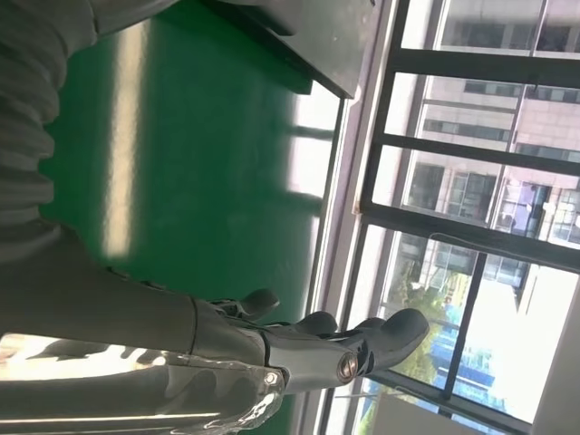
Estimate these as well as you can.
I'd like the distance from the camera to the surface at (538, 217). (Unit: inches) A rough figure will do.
96 in
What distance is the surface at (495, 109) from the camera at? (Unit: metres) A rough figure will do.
2.63 m
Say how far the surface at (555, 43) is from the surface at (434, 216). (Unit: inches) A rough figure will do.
56 in
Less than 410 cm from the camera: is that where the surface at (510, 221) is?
Yes
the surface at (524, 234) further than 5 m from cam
No
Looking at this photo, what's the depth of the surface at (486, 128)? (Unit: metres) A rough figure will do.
2.65 m
